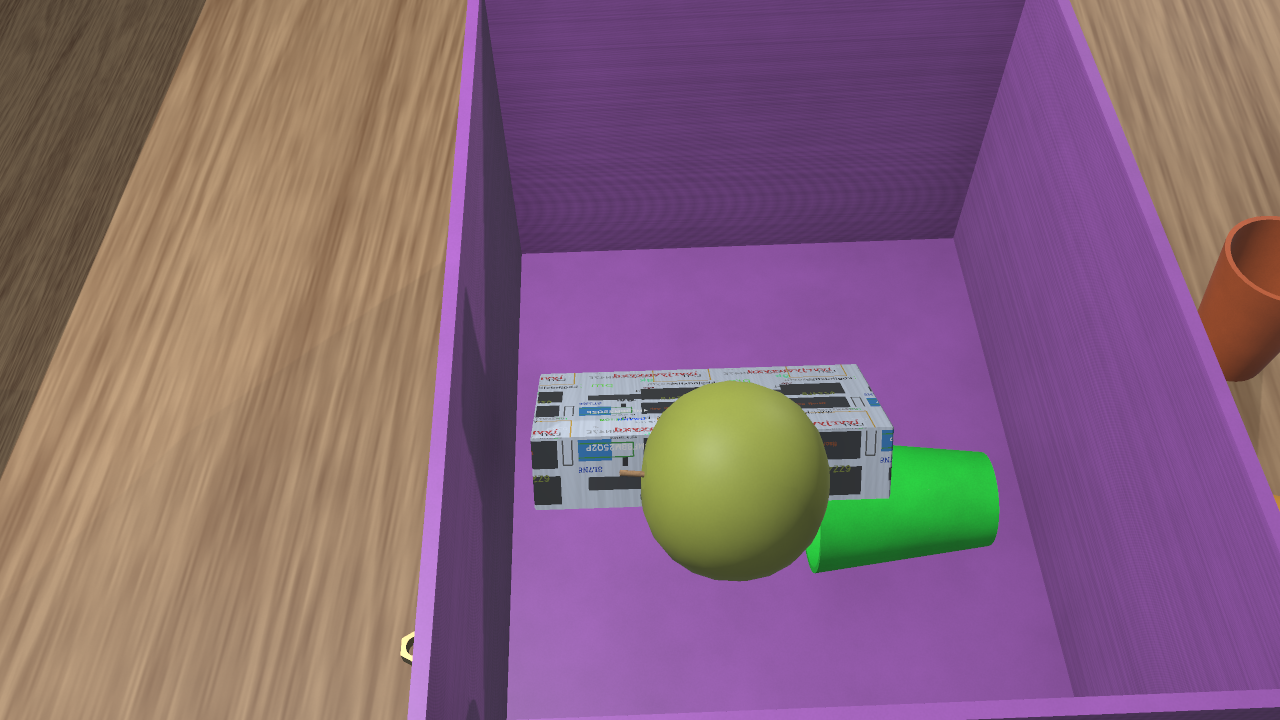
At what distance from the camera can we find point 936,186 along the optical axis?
0.73 meters

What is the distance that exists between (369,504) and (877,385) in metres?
0.31

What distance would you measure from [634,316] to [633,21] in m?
0.19

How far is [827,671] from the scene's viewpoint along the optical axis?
0.60 meters

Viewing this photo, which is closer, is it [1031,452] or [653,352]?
[1031,452]

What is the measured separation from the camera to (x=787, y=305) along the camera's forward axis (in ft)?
2.42

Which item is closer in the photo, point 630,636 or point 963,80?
point 630,636

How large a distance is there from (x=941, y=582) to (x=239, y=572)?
38.5 cm

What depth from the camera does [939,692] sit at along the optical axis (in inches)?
23.16

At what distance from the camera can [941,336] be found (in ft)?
2.37

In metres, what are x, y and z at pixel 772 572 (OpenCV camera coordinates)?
(0.054, 0.087, 0.474)

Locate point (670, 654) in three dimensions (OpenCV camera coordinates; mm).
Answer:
(16, 154, 602)

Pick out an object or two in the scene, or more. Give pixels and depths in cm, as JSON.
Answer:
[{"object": "cup", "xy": [914, 513], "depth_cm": 58.3}]

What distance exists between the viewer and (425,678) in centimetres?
37.2

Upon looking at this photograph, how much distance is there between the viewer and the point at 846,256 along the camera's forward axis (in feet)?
2.50

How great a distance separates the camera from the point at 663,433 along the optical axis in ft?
1.55

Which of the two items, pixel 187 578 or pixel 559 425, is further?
pixel 187 578

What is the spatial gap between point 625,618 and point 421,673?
0.25 metres
